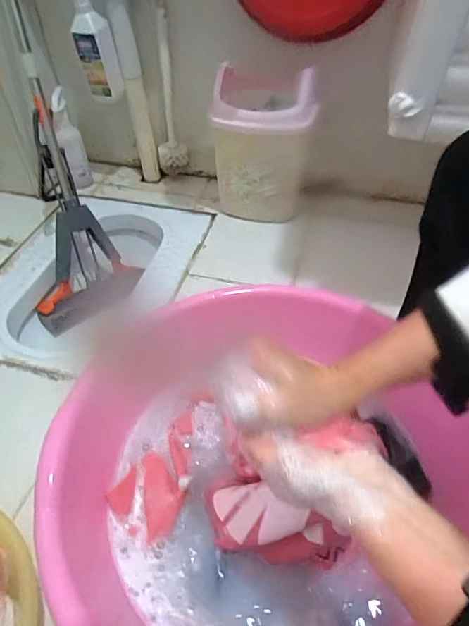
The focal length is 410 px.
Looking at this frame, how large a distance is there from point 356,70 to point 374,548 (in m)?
0.869

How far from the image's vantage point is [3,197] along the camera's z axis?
3.464 ft

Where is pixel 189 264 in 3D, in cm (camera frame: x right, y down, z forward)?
(-10.6, -11.2, 94.6)

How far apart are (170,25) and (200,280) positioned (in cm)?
59.3

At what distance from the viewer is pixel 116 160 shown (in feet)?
3.850

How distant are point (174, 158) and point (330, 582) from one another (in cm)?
99.3

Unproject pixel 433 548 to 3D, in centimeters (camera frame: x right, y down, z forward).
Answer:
(11.6, 13.8, 23.8)

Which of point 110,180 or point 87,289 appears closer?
point 87,289

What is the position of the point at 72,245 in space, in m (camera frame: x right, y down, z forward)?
(-0.366, -0.152, 0.916)

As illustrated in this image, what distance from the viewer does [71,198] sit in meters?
0.896

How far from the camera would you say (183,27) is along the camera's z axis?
0.951 meters

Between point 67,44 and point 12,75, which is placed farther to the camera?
point 67,44

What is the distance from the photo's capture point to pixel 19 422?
2.238 ft

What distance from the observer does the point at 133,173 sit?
117.7 cm

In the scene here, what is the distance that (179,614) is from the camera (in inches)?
16.68

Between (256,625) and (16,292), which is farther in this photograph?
(16,292)

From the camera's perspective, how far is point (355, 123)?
887mm

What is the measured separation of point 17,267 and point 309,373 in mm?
822

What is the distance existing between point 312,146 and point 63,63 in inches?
29.58

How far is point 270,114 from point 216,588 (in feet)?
2.688

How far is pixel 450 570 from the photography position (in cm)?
22.7

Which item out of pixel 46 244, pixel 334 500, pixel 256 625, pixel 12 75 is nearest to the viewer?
pixel 334 500

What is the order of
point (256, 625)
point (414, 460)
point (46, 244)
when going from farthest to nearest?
point (46, 244), point (414, 460), point (256, 625)
